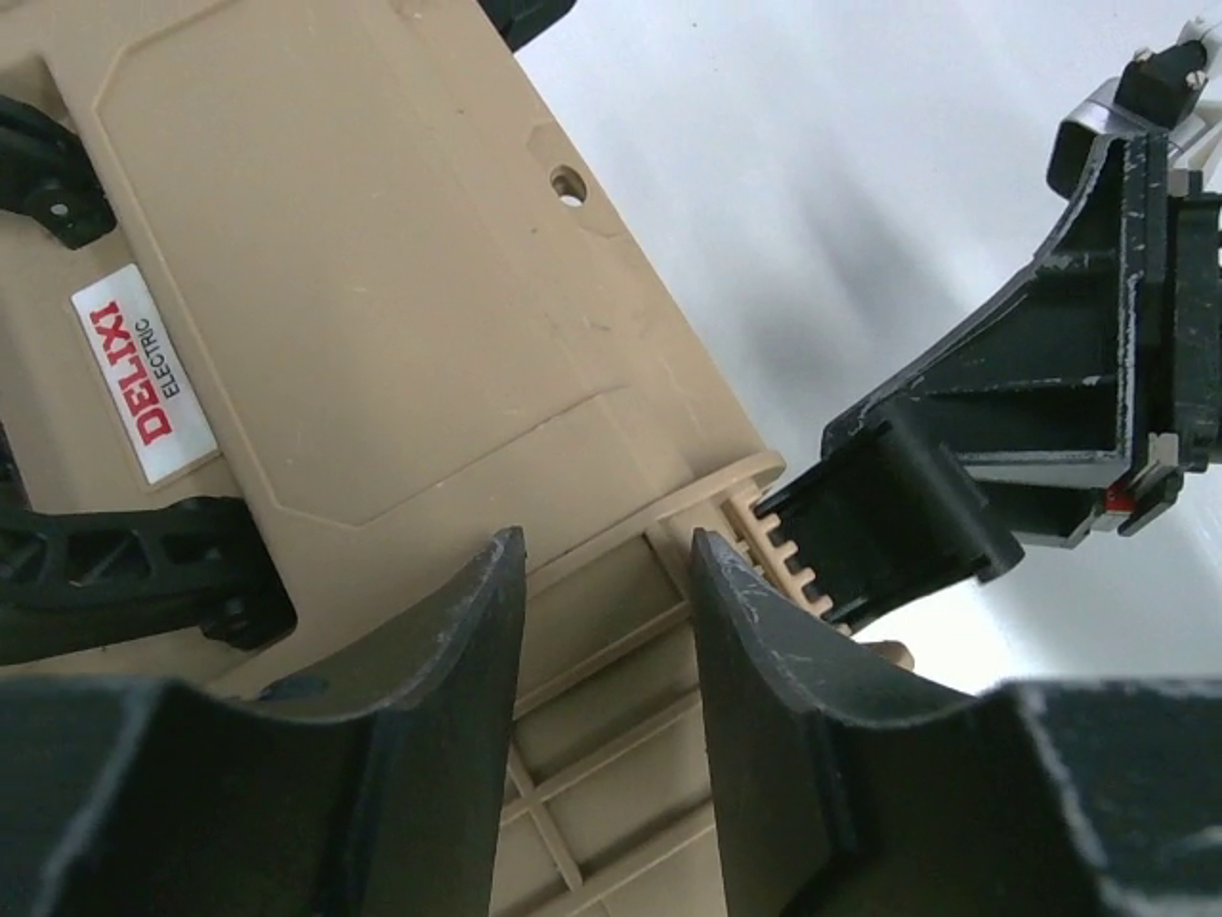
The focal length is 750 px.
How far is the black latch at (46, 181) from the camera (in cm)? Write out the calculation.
Actual size ≈ 2.5 cm
Opposite edges: (27, 215), (73, 134)
Apparent size = √((73 − 27)² + (215 − 134)²) = 93 px
Depth = focal length × actual size ÷ apparent size = 750 × 2.5 ÷ 93 = 20.2 cm
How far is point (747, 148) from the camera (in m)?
0.415
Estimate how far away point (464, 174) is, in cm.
18.0
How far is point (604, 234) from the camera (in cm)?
18.5
